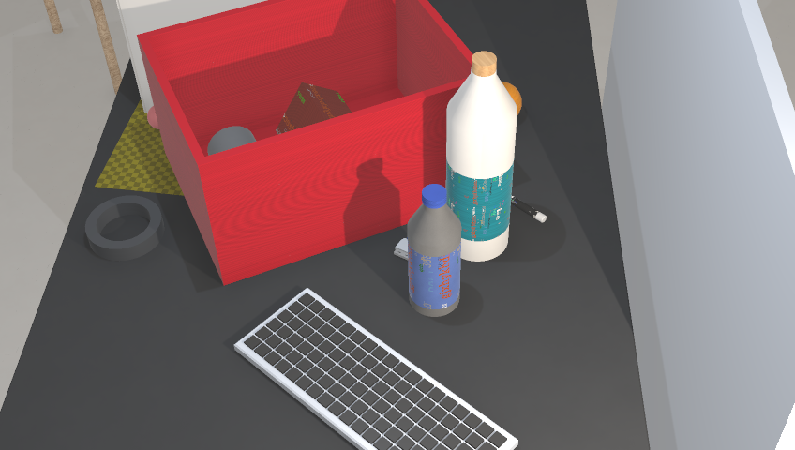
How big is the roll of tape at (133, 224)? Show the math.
True span ≈ 10.5 cm
Opposite edges: (88, 240), (161, 216)
Span in the image = √((161 - 88)² + (240 - 216)²) = 77 px
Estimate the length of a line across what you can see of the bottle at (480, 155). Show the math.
True span ≈ 8.6 cm
Opposite edges: (446, 153), (513, 158)
Span in the image = √((513 - 446)² + (158 - 153)²) = 67 px
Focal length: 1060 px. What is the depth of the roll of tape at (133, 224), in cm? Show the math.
Distance = focal length × true span / span in the image = 1060 × 10.5 / 77 = 144.5 cm
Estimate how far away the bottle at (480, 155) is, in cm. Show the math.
Distance = focal length × true span / span in the image = 1060 × 8.6 / 67 = 136.1 cm
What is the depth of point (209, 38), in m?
1.511
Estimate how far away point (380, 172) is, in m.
1.415
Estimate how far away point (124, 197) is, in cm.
152.7
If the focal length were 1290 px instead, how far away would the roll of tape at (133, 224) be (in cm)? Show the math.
Distance = focal length × true span / span in the image = 1290 × 10.5 / 77 = 175.9 cm
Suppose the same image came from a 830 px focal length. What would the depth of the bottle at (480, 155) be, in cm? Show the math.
Distance = focal length × true span / span in the image = 830 × 8.6 / 67 = 106.5 cm
